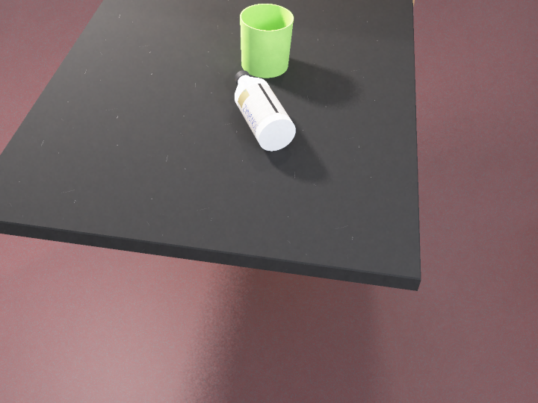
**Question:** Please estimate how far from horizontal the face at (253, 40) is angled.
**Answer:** Approximately 88 degrees

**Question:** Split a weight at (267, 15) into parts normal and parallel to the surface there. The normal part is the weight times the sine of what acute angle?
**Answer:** Approximately 2 degrees

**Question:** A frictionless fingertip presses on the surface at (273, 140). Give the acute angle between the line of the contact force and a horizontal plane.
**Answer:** Approximately 0 degrees

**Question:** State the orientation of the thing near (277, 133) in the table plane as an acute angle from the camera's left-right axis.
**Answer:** Approximately 69 degrees

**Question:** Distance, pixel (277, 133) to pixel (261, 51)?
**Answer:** Approximately 21.8 centimeters

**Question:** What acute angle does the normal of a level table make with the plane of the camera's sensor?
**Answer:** Approximately 45 degrees

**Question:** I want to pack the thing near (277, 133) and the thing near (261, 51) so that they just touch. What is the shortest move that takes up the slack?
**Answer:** Approximately 4.7 centimeters

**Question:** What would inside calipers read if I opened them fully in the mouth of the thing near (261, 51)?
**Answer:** Approximately 9.7 centimeters

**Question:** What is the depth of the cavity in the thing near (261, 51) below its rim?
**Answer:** Approximately 9.9 centimeters

